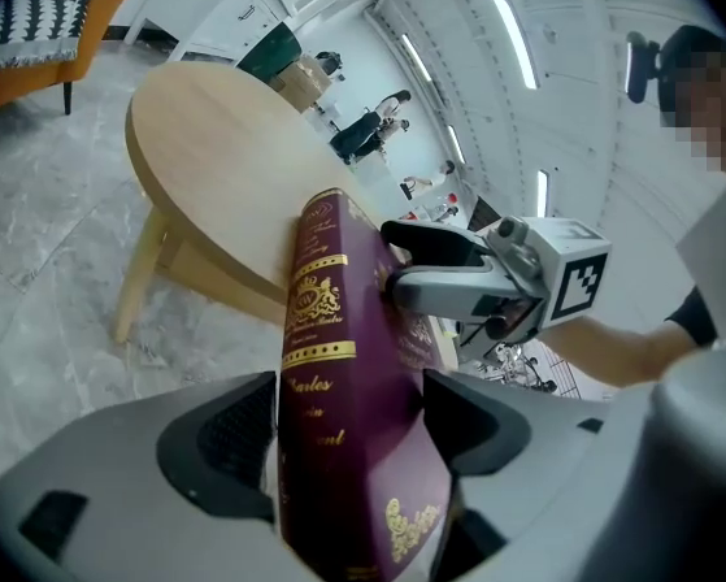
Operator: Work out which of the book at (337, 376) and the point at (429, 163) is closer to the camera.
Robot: The book at (337, 376) is closer.
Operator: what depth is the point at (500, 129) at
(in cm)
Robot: About 260.3 centimeters.
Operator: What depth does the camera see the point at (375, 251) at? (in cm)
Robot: About 15.2 centimeters.
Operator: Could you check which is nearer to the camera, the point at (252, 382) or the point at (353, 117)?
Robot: The point at (252, 382), by the look of it.
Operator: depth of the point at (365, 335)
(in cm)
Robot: About 8.5 centimeters.
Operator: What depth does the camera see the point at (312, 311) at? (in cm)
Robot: That's 8.4 centimeters.
